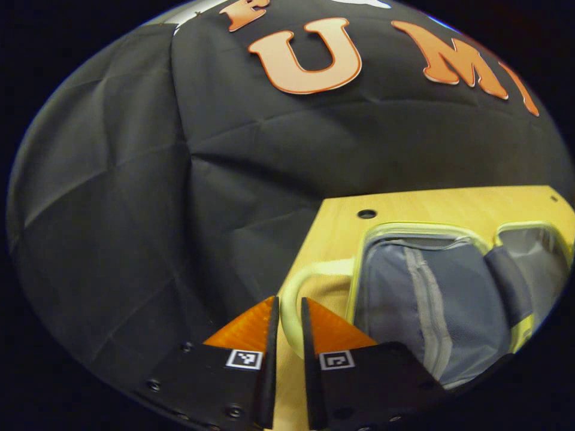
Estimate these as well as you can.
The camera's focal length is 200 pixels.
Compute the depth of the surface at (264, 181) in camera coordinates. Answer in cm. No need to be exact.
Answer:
~62 centimetres
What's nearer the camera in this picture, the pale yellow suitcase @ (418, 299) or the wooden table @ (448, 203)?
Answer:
the pale yellow suitcase
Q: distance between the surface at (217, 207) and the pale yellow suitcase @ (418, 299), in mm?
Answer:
~616 millimetres
